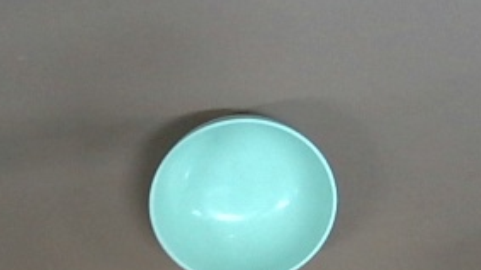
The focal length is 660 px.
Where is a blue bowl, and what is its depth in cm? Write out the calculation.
Location: (245, 191)
Opposite edges: (150, 200), (335, 200)
Apparent size = 335 - 150 = 185 px
Actual size ≈ 13.8 cm
Depth = focal length · actual size / apparent size = 660 · 13.8 / 185 = 49.2 cm
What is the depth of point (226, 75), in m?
0.50
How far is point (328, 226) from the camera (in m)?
0.49
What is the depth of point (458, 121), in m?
0.51
